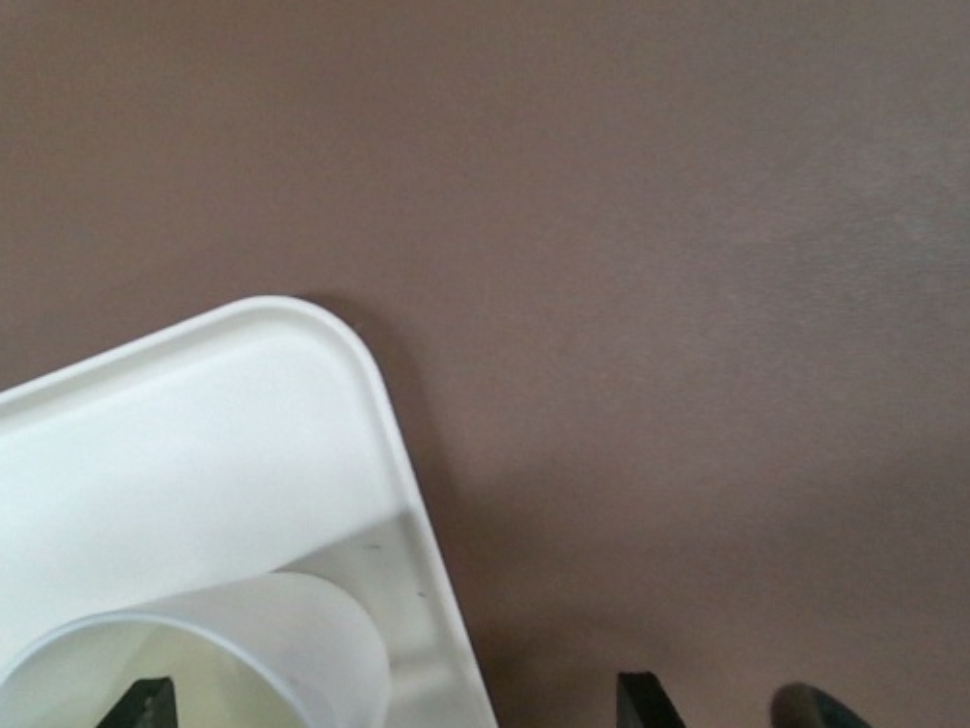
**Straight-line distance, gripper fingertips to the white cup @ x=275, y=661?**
Around 3.0 cm to the white cup @ x=275, y=661.

